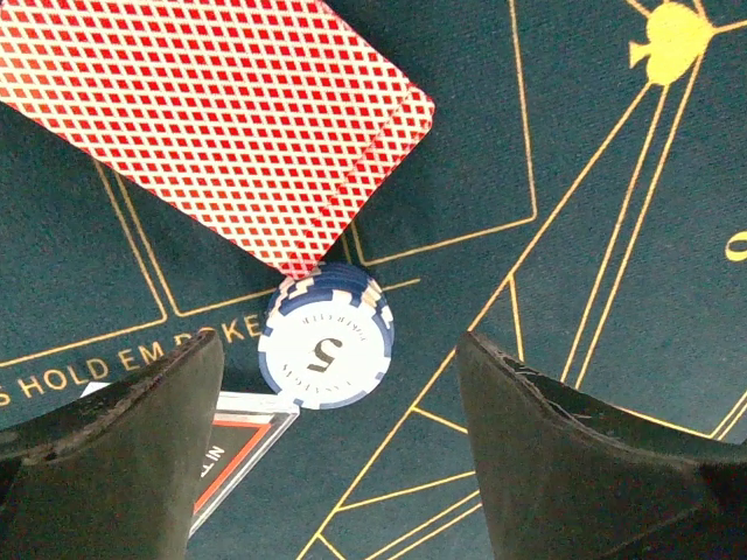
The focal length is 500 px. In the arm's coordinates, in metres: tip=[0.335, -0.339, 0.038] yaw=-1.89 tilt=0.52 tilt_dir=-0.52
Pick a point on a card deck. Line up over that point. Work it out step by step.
Card deck: at (230, 98)
Spot straight below the gripper: (333, 340)
Error right in the image ≈ -0.026 m
Error up in the image ≈ 0.068 m
Image right, in the arm's axes = (cos(yaw), sin(yaw)) = (cos(-1.89), sin(-1.89)) = (-0.314, -0.949)
Image up, in the arm's axes = (-sin(yaw), cos(yaw)) = (0.949, -0.314)
Move = error right × image right + error up × image up = -0.026 × (-0.314, -0.949) + 0.068 × (0.949, -0.314) = (0.073, 0.003) m
New position = tip + move = (0.335, -0.339) + (0.073, 0.003) = (0.408, -0.336) m
Distance to move = √(0.073² + 0.003²) = 0.073 m
Lined up already (within 0.02 m)? 0.073 ≥ 0.02, so no
